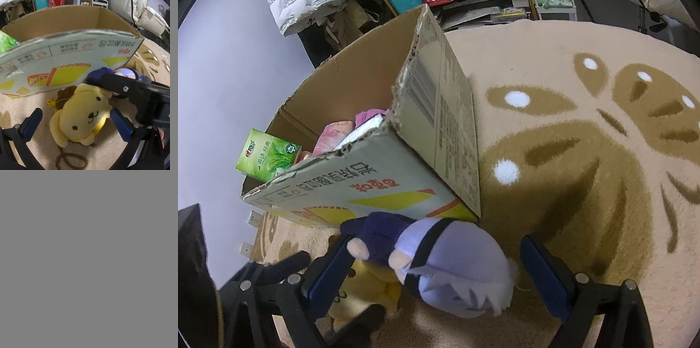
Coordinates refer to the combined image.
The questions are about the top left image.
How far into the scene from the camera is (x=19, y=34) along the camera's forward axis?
11.6 centimetres

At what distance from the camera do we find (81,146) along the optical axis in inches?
4.13

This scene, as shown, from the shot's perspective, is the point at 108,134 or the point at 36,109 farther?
the point at 108,134

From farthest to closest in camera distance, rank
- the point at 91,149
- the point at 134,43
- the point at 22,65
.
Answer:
1. the point at 91,149
2. the point at 134,43
3. the point at 22,65

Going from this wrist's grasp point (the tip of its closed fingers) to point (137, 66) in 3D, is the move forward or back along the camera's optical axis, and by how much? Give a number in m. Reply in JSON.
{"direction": "forward", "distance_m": 0.070}

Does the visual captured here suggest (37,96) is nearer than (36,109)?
No

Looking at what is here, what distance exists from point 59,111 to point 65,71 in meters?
0.055

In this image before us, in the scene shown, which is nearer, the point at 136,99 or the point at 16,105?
the point at 136,99

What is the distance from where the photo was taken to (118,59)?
0.349 ft

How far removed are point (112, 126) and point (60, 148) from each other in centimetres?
9.8

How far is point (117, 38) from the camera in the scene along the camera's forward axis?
0.222 ft

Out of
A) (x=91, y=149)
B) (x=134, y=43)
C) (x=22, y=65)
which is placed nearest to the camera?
(x=22, y=65)

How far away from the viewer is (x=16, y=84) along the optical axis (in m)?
0.078

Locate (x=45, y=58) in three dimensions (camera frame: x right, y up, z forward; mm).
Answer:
(-35, 24, 64)

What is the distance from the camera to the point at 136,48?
0.092m

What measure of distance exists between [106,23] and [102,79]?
0.139m

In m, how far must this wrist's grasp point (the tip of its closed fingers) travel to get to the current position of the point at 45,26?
0.189

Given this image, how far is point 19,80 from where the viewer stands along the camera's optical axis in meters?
0.074

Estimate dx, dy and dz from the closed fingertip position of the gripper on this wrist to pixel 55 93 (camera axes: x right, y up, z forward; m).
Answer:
(-0.040, 0.020, 0.011)

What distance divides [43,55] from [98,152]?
0.160 meters

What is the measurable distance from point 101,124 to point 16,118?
0.157 metres

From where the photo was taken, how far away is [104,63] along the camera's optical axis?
0.106 meters

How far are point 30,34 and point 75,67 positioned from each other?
16.1 centimetres

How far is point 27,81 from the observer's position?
83mm

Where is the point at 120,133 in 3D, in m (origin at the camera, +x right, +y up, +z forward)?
(0.043, -0.056, 0.075)

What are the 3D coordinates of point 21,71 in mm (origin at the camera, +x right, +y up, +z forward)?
(-65, 14, 64)

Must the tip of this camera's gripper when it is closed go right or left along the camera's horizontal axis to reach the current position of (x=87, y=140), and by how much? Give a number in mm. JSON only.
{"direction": "right", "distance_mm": 19}
